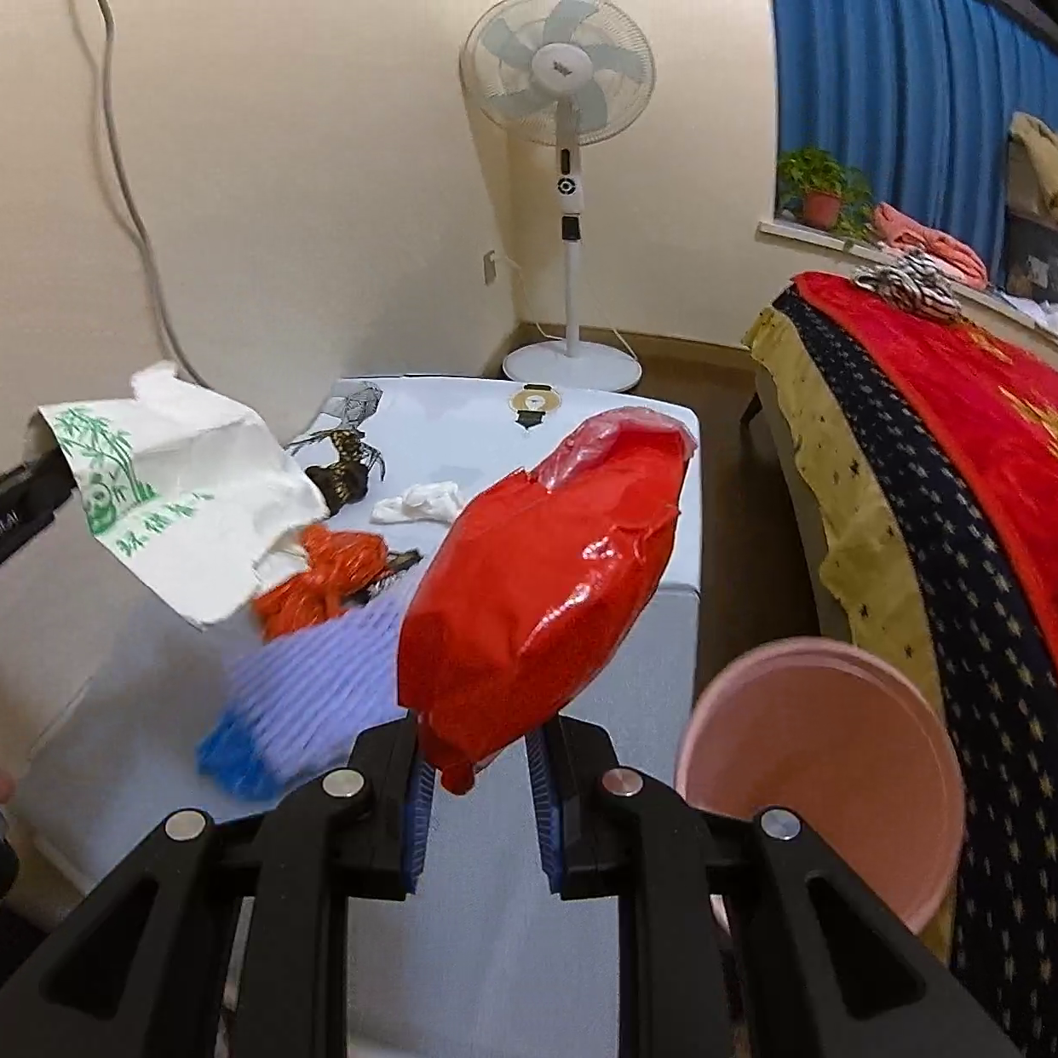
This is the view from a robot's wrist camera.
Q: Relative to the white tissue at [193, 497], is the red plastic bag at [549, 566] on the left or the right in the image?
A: Right
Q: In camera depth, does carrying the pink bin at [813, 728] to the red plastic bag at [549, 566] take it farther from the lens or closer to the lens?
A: Closer
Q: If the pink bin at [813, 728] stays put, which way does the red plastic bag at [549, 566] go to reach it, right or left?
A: Right
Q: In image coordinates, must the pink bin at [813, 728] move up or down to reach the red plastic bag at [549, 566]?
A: Up
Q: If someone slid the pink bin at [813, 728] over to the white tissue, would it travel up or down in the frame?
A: Up
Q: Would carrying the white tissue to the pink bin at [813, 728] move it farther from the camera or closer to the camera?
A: Farther
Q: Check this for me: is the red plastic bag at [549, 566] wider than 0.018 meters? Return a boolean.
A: True
